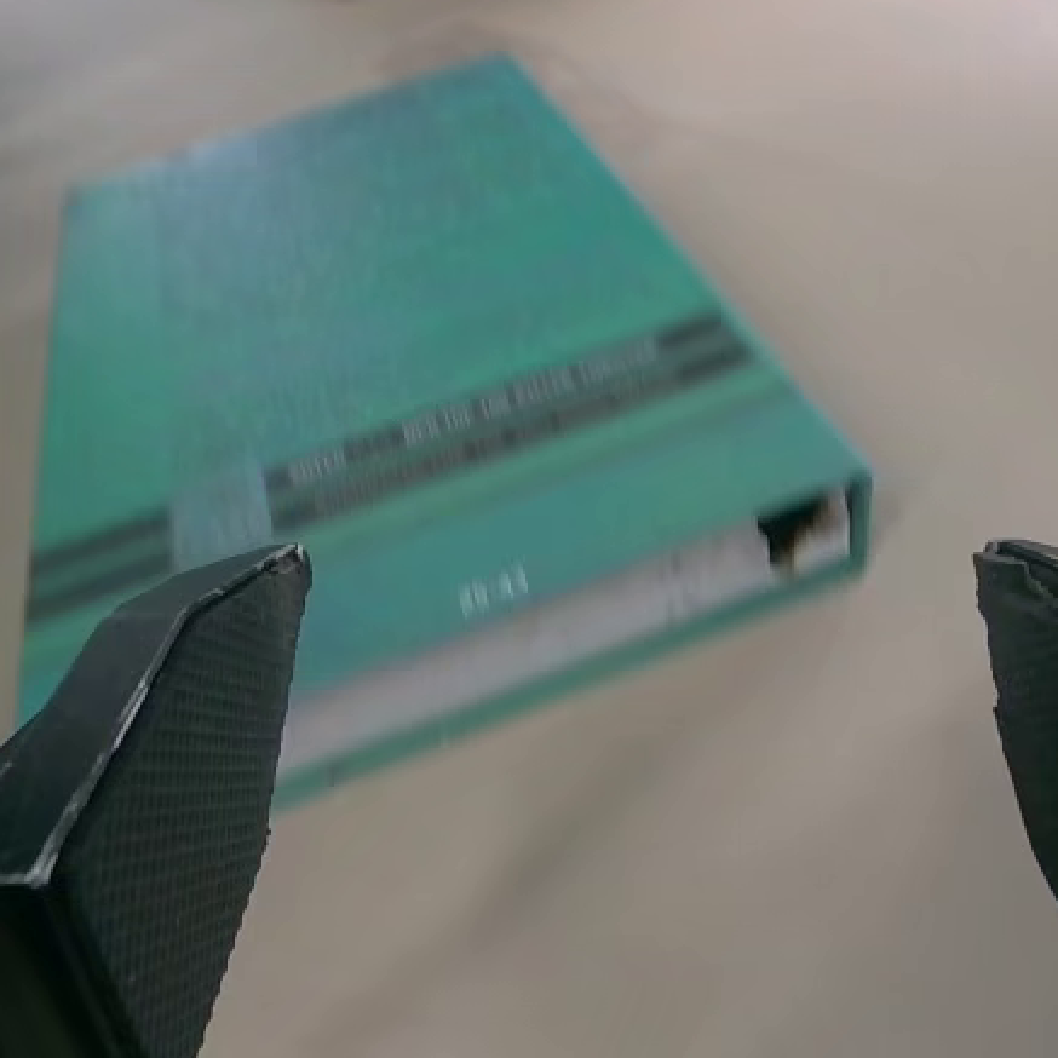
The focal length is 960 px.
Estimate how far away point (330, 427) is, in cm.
21.5
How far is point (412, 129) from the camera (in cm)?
30.8
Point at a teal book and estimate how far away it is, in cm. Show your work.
Position in the image: (381, 330)
Edges: (32, 554), (709, 286)
Span in pixels = √((709 - 32)² + (554 - 286)²) = 728 px
Real span ≈ 16.2 cm
Distance = focal length × real span / span in pixels = 960 × 16.2 / 728 = 21.4 cm
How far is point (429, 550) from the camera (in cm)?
18.2
